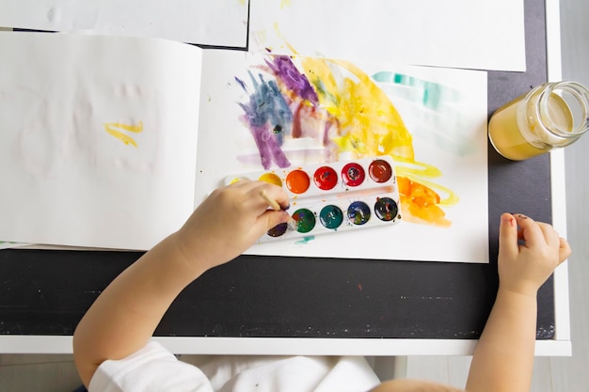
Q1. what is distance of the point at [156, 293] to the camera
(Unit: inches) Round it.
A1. 23

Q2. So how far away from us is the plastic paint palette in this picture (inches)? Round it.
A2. 26

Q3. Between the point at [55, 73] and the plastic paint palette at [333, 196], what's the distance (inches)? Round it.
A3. 12

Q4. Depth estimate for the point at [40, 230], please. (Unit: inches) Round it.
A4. 25

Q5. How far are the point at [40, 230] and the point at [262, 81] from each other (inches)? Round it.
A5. 10

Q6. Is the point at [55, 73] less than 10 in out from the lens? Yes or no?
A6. No

